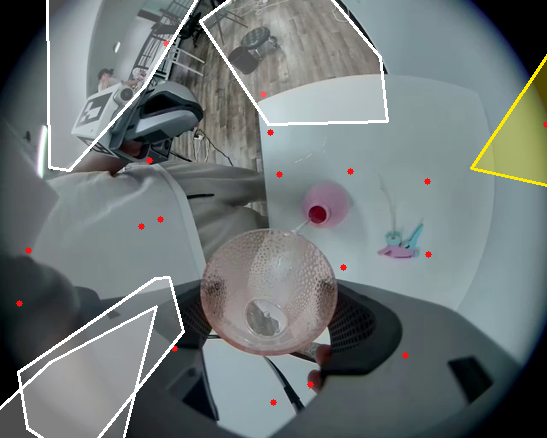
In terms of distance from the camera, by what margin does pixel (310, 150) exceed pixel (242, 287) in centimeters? roughly 18.6 centimeters
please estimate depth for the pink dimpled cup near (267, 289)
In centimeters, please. roughly 7.6 centimeters
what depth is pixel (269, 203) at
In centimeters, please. roughly 34.2 centimeters
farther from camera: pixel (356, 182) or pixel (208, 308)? pixel (356, 182)
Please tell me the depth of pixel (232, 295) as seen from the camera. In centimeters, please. roughly 7.2 centimeters
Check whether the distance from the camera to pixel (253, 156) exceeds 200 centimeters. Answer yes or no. no
